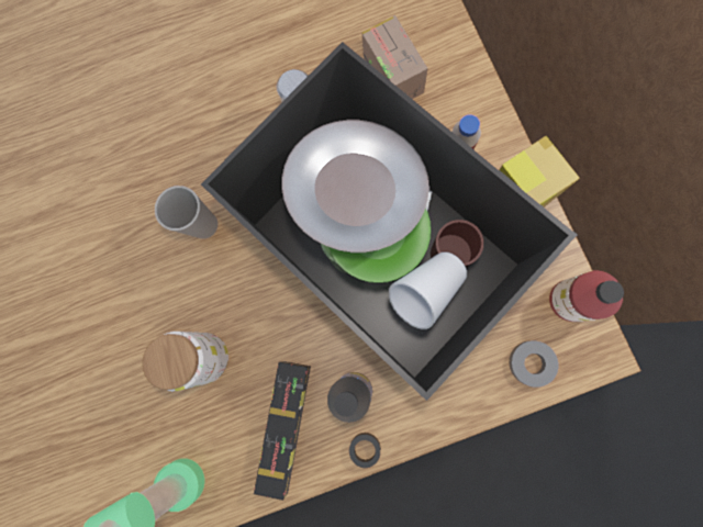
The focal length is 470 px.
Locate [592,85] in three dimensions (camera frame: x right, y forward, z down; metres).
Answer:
(0.524, 1.019, -0.388)

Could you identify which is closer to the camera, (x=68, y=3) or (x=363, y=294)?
(x=363, y=294)

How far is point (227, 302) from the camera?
2.584 feet

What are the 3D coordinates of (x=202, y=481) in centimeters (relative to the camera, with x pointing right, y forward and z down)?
(-23.2, 73.2, 34.0)

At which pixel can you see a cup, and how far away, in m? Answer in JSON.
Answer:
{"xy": [182, 211], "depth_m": 0.776}

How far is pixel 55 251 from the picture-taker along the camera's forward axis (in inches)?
32.45

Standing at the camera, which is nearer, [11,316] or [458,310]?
[458,310]

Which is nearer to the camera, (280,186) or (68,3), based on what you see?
(280,186)

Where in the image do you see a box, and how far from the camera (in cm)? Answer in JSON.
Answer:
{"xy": [395, 56], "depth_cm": 75.3}

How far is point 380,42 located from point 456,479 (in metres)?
1.229

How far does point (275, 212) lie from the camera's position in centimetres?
80.4

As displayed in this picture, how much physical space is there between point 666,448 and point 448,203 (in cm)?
117.1

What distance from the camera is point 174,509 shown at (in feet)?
2.320

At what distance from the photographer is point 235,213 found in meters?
0.580

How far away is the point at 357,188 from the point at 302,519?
1.195 metres

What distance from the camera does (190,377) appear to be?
2.099 feet

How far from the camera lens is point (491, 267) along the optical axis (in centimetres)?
76.2

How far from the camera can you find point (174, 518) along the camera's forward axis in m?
0.738

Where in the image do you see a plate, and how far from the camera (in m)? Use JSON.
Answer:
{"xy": [355, 186], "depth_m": 0.630}

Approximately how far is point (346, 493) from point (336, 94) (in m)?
1.201
